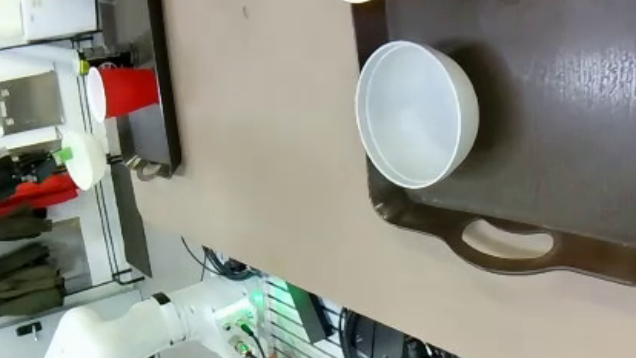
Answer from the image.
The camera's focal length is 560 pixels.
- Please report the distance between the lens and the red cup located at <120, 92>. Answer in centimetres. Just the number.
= 90.6
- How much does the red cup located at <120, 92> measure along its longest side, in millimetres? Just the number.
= 127
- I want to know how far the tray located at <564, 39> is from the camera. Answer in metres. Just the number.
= 0.320
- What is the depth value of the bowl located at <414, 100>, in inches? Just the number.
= 17.7
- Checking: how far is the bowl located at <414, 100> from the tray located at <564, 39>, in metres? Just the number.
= 0.152
